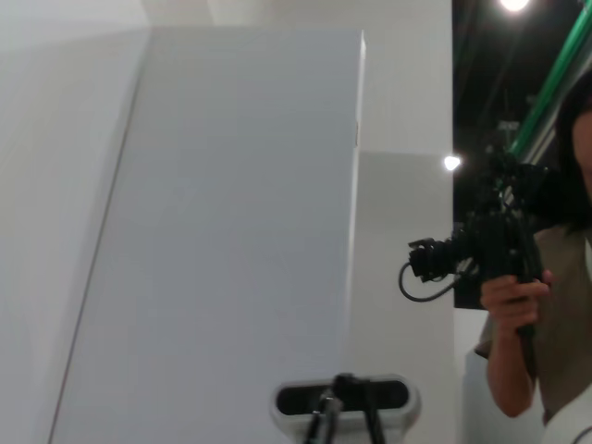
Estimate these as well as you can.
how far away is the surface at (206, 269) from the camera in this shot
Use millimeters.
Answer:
811
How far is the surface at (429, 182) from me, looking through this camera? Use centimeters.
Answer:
187.6
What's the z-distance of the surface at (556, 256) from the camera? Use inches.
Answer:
40.3
